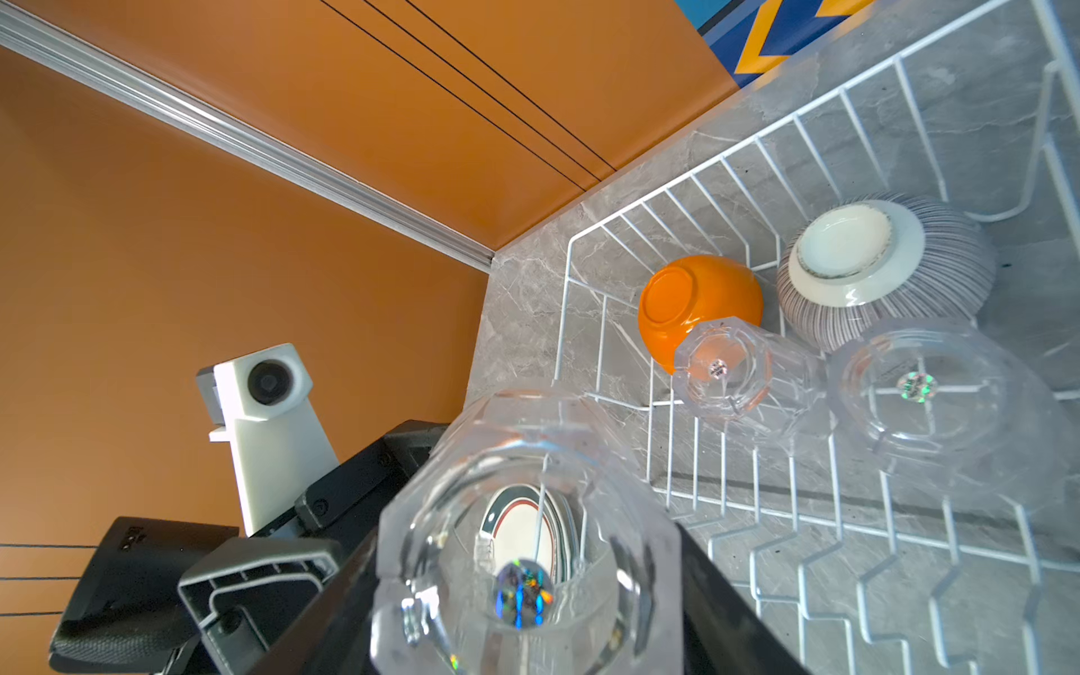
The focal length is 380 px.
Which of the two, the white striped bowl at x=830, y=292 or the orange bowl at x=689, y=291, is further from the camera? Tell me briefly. The orange bowl, it's more distant.
